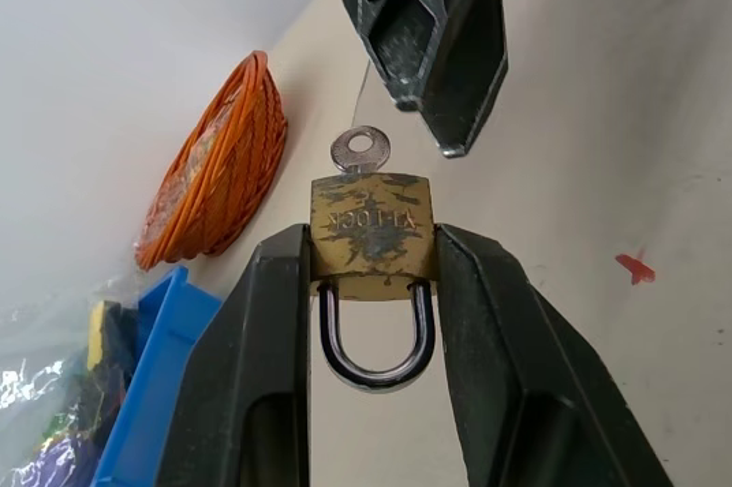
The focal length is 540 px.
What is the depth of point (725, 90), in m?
0.165
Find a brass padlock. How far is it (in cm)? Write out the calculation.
Pixel: (372, 220)
Endpoints: (368, 127), (378, 390)
Apparent span = √((378 − 368)² + (390 − 127)²) = 263 px
Physical span ≈ 5.1 cm
Distance = focal length × physical span ÷ apparent span = 540 × 5.1 ÷ 263 = 10.5 cm
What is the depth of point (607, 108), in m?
0.206
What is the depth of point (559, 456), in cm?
6.1
